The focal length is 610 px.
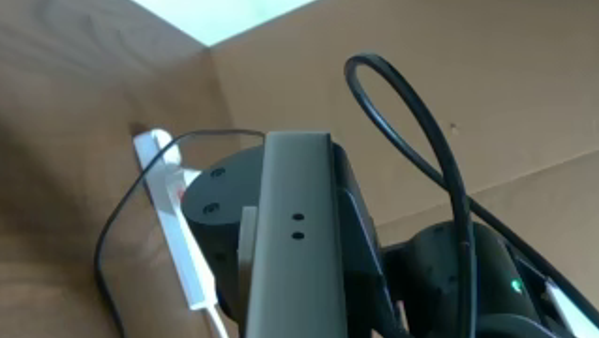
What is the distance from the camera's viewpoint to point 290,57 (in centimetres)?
106.8

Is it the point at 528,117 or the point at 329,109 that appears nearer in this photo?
the point at 528,117

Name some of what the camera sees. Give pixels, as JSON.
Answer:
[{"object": "black cable", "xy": [122, 335]}]

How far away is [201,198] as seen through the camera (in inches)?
9.89

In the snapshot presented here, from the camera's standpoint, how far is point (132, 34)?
2.674 ft

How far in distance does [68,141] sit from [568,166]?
73.6cm

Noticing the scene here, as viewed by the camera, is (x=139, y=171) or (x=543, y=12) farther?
(x=543, y=12)

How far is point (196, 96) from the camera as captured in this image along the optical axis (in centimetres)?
98.1

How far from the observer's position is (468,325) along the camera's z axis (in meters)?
0.237

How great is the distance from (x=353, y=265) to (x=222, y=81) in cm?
90.6

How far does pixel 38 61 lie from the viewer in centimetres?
56.3

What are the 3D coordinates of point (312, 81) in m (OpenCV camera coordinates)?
(0.023, -0.149, 1.053)

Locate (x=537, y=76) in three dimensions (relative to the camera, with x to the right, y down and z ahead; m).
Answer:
(0.374, -0.146, 0.957)

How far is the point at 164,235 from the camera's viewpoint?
691 millimetres

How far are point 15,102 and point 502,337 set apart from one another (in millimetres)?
429

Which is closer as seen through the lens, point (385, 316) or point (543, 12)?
point (385, 316)

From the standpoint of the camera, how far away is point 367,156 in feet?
3.356

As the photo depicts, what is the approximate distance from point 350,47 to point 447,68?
16.7 centimetres
